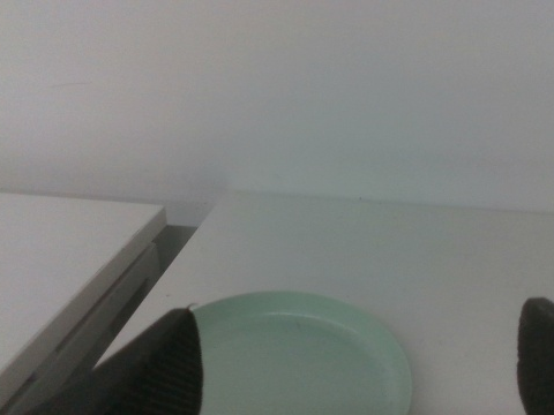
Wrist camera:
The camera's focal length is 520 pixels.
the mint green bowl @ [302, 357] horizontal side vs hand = left
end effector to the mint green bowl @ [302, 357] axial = 9 inches
